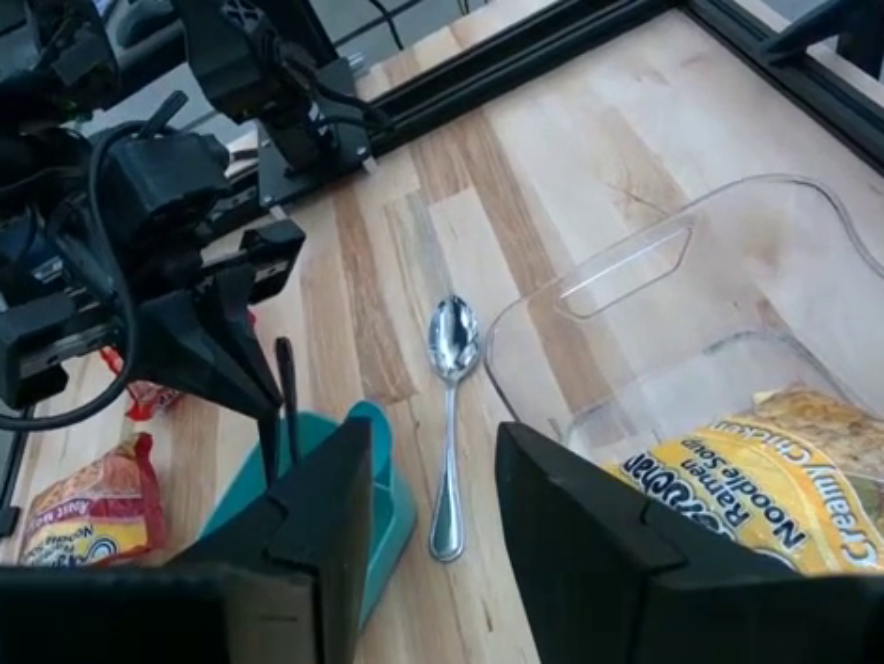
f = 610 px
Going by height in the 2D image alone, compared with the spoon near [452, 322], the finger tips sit lower.
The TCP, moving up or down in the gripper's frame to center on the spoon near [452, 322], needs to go 0.085m down.
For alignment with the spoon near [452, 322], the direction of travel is right.
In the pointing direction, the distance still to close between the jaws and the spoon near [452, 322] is 0.315m.
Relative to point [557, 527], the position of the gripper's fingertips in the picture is higher.
